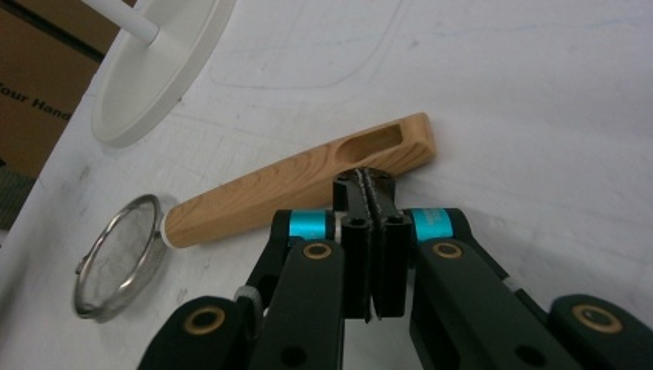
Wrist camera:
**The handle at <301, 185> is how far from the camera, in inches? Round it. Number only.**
4

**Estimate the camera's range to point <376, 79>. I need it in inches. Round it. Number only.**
5

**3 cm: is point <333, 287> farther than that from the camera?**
Yes

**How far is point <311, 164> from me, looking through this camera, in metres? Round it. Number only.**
0.10

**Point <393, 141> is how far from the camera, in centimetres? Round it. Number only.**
10

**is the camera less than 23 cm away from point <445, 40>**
Yes

